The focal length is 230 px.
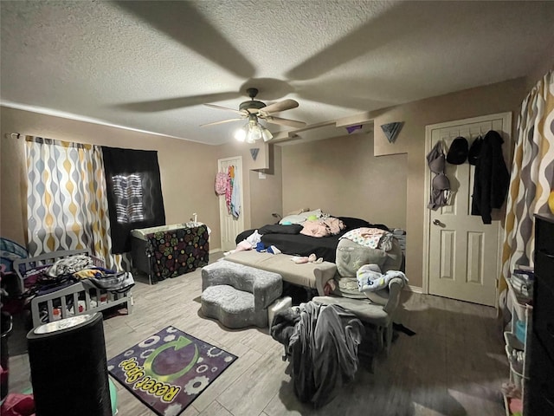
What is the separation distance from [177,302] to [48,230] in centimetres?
196

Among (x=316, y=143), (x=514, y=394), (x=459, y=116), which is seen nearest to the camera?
(x=514, y=394)

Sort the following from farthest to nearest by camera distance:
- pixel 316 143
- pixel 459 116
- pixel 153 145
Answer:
pixel 316 143 > pixel 153 145 > pixel 459 116

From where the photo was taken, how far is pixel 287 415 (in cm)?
138

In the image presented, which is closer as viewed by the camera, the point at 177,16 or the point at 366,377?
the point at 177,16

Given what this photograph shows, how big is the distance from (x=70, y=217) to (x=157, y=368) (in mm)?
2610

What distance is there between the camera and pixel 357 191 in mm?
4457

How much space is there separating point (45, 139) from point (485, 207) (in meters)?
5.25

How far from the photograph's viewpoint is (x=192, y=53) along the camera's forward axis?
1.75m

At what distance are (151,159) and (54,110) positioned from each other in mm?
1316

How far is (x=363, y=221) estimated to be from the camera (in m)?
4.00

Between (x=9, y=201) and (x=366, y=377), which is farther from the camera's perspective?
(x=9, y=201)

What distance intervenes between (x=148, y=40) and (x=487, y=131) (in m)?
3.34

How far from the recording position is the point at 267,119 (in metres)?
2.53

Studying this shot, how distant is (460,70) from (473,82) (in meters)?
0.41

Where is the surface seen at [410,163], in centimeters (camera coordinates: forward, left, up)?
(292, -172, 57)

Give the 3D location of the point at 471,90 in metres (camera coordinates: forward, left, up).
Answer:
(2.49, -2.14, 1.29)

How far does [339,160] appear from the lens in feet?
15.2

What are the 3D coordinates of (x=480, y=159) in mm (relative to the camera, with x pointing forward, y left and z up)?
(2424, -2183, 524)

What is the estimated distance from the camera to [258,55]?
180 centimetres

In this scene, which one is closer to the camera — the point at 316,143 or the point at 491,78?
the point at 491,78

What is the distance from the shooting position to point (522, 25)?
154 centimetres

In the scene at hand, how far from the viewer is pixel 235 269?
262 centimetres
